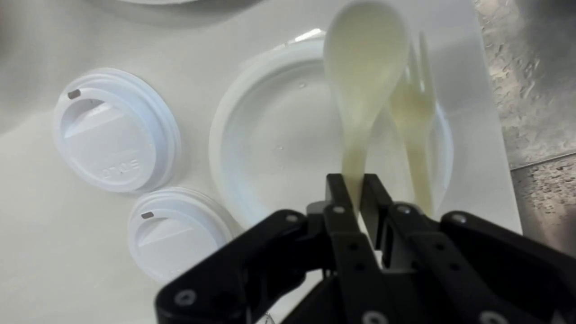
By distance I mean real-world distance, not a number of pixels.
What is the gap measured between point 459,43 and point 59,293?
1.267ft

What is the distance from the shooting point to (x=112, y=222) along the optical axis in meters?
0.266

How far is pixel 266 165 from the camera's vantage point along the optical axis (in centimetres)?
22.4

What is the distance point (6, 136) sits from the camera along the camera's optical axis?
24.8cm

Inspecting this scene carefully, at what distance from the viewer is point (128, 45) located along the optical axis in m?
0.207

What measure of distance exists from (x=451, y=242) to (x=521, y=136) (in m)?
0.323

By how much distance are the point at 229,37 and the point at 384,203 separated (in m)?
0.132

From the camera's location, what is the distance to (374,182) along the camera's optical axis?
6.15 inches

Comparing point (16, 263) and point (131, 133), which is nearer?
point (131, 133)

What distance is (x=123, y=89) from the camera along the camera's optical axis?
0.681ft

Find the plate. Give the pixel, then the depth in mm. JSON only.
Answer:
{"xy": [279, 143], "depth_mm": 216}

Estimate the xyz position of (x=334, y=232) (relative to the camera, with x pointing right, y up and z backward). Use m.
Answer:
(0.014, -0.022, -0.107)

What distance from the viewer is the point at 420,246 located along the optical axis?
0.098m

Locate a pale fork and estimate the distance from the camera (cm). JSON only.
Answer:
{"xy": [416, 130], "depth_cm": 18.5}

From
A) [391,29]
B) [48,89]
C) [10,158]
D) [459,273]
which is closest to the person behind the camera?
[459,273]

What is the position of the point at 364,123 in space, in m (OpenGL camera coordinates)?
(0.035, 0.019, -0.158)

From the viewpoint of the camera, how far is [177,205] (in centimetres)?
23.4

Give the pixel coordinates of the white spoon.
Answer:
(366, 54)

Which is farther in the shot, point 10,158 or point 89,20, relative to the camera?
point 10,158

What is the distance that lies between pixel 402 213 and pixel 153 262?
0.670ft
